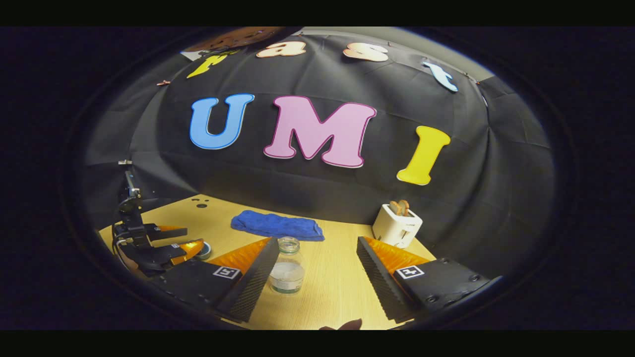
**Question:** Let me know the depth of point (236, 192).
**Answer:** 74 centimetres.

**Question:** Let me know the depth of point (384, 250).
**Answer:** 11 centimetres.

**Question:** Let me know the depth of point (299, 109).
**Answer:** 57 centimetres.

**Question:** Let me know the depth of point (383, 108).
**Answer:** 54 centimetres.

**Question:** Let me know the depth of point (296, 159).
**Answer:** 66 centimetres.

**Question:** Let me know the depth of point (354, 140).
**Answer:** 60 centimetres.

